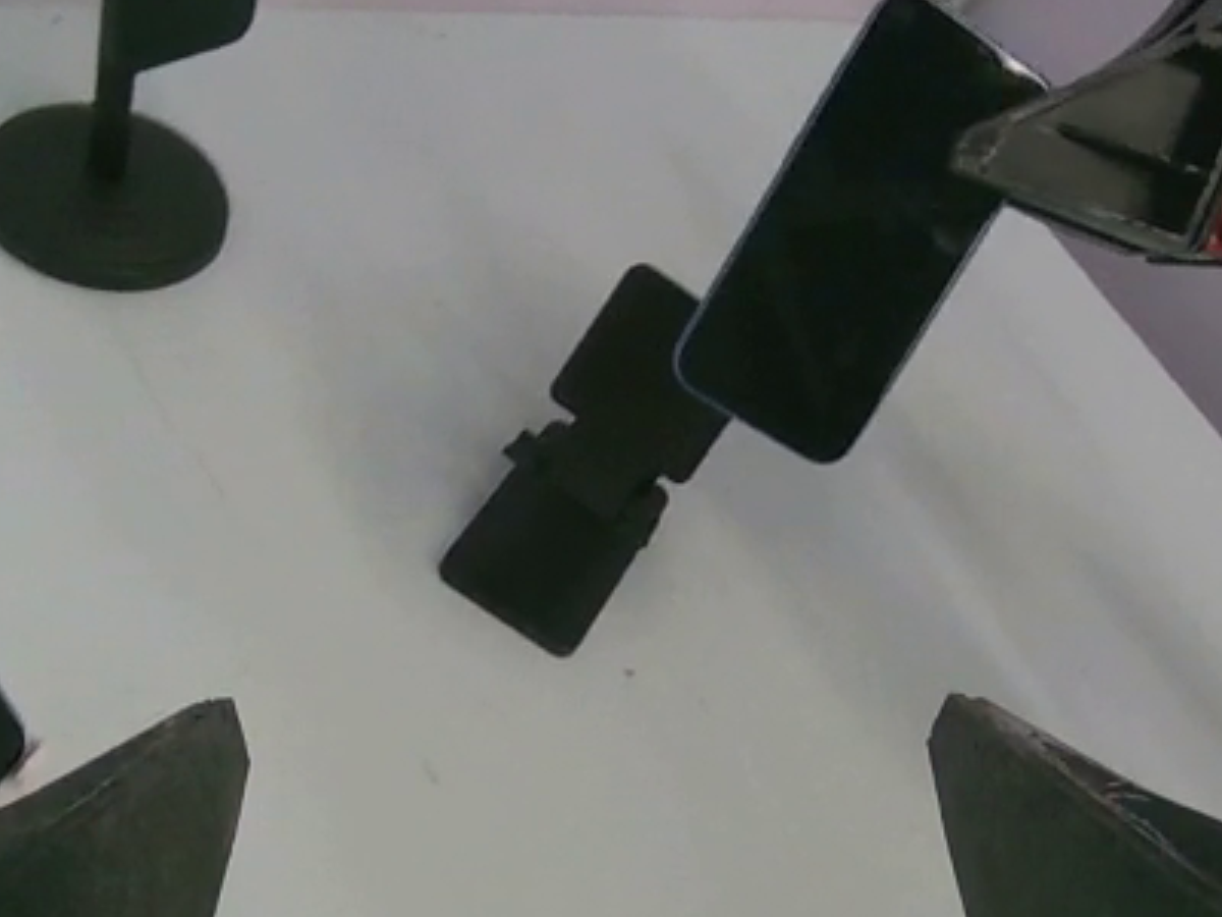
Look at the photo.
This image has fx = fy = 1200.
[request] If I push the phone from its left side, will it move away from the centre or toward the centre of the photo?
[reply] Away from the centre.
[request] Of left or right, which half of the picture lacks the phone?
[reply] Left.
